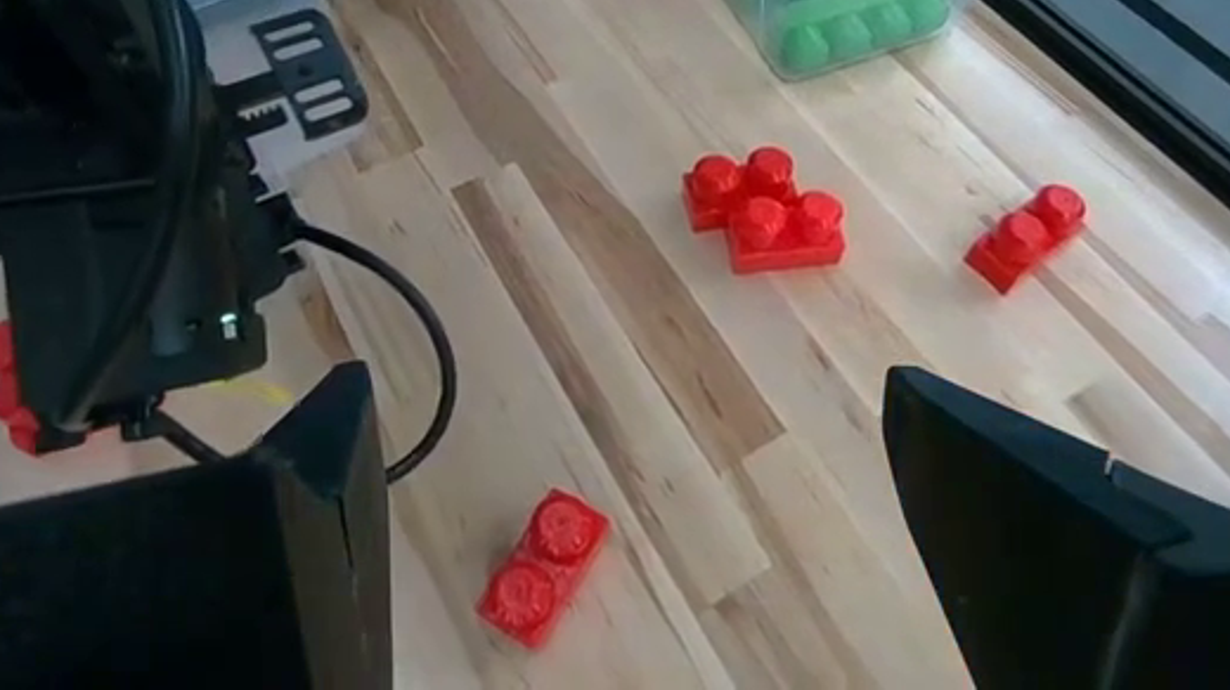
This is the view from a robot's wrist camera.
(1) the red block how wide
In inches, please.
Solution: 1.3
(2) I'd like the distance from the camera to the red block. In inches, please.
Solution: 13.2
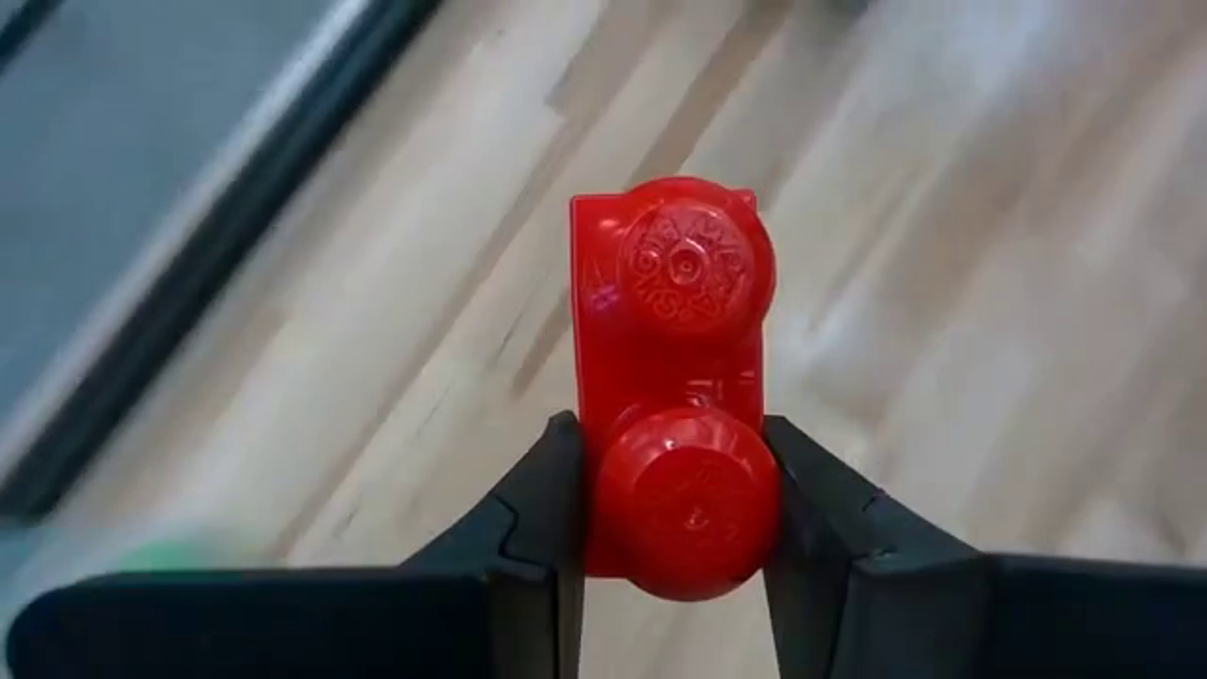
(3) I'd like the distance from the camera to the red block. In inches, please.
Solution: 3.7
